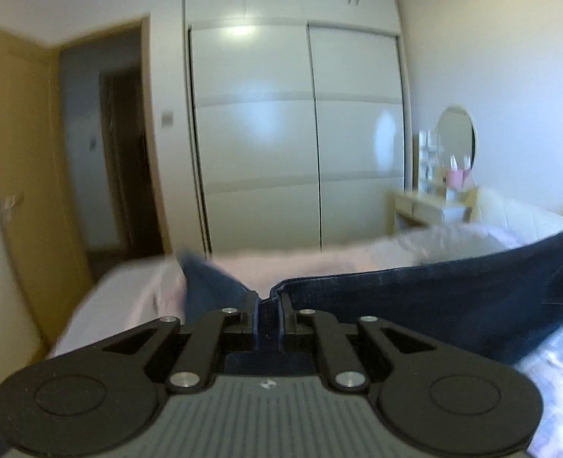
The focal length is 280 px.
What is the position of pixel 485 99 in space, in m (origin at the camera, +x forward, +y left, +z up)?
(1.327, -1.310, 0.826)

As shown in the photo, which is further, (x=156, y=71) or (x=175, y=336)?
(x=156, y=71)

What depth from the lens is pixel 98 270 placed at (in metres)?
2.342

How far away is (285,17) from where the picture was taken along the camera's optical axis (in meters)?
1.748

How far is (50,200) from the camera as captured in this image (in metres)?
1.509

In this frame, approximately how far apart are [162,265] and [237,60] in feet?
5.025

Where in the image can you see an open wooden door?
[23,178]

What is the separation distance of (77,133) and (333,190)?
2.549m

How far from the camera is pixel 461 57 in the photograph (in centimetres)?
140.7

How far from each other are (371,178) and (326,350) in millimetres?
2409

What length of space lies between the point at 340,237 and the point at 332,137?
2.720 ft

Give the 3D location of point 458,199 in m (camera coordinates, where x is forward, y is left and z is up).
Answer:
(1.655, -1.202, 0.206)

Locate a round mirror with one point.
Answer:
(457, 136)

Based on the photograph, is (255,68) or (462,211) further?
(255,68)

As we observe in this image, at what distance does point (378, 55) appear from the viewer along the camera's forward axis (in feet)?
6.705

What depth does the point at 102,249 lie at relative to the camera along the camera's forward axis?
2.756 metres

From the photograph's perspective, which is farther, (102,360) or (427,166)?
(427,166)

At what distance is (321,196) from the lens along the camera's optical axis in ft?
7.331

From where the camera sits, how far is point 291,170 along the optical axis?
6.953 feet
